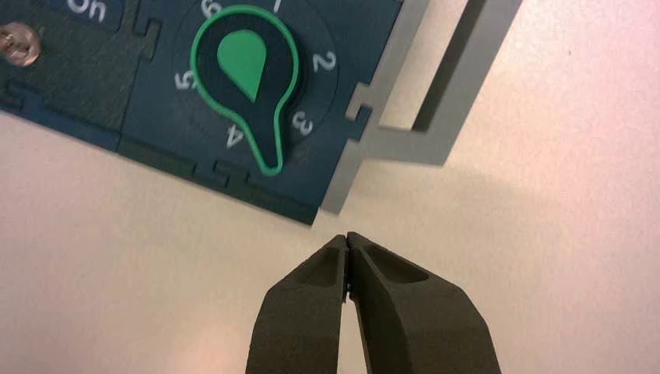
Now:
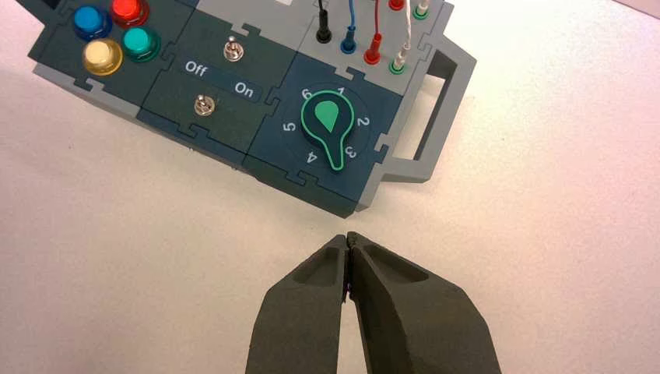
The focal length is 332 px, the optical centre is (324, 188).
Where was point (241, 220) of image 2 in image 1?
[172, 198]
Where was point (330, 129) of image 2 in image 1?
[252, 94]
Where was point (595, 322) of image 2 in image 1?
[648, 309]
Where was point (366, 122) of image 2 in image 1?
[331, 63]
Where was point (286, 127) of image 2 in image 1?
[180, 81]
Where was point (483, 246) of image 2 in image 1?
[513, 220]
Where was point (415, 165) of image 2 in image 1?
[419, 142]
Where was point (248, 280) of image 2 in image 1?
[195, 272]
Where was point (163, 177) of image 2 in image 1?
[49, 141]
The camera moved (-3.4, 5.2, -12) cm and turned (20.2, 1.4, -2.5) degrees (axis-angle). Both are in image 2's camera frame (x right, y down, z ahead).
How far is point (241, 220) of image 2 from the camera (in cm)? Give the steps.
Match in image 1: (172, 198)
Lens distortion: small
With the camera's turn undone = (172, 198) rotated by (-20.2, -1.4, 2.5) degrees = (147, 315)
Disparity in y = 315 - 220 = 95 px
Pixels from centre = 315 - 188 = 127 px
Depth = (focal length · move down - pixels from centre · move ahead) / disparity = (332 · 5.2 - 127 · (-12)) / 95 = (1726.4 - (-1524)) / 95 = 3250.4 / 95 = 34.2 cm
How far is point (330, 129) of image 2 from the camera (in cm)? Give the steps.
Match in image 1: (252, 94)
Lens distortion: small
With the camera's turn undone = (252, 94) rotated by (-20.2, -1.4, 2.5) degrees = (248, 210)
Disparity in x = 248 - 330 = -82 px
Pixels from centre = 248 - 324 = -76 px
Depth = (focal length · move right - pixels from centre · move ahead) / disparity = (332 · (-3.4) - (-76) · (-12)) / (-82) = (-1128.8 - 912) / (-82) = -2040.8 / (-82) = 24.9 cm
